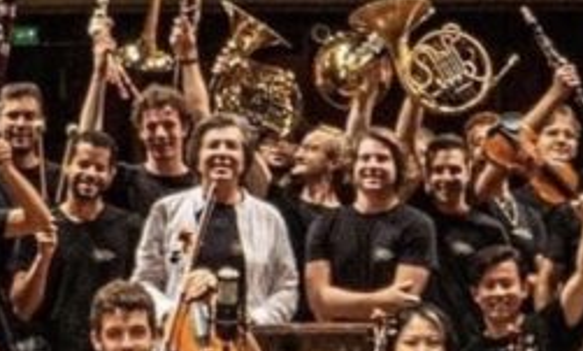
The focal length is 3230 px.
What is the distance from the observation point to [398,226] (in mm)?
11228

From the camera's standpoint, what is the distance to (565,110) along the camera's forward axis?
42.4ft

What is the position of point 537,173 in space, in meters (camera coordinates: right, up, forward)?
(0.96, 0.01, 12.54)

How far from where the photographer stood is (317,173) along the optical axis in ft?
39.9

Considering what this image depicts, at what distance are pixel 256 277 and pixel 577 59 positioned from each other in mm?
7163

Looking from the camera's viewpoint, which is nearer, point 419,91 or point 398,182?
point 398,182

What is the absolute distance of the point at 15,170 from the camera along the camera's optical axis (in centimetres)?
1161

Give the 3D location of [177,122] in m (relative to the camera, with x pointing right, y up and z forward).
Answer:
(-0.42, 0.20, 11.94)

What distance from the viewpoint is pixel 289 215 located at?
12152mm

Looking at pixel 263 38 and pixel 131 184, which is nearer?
pixel 131 184

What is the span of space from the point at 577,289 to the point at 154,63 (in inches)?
141

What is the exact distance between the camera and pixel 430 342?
32.1 ft

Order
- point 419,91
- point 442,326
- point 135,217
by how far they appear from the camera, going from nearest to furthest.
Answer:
point 442,326
point 135,217
point 419,91

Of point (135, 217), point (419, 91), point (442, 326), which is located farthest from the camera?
point (419, 91)

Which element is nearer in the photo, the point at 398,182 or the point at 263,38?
the point at 398,182

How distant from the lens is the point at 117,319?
31.8 feet

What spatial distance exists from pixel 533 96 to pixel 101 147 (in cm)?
695

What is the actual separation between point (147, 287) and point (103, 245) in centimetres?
67

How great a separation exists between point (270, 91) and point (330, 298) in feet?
11.1

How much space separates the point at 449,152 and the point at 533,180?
3.39ft

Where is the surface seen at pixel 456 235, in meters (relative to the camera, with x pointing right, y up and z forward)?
(0.60, -0.22, 11.65)

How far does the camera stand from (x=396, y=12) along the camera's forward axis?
14067mm

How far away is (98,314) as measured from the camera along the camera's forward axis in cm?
975
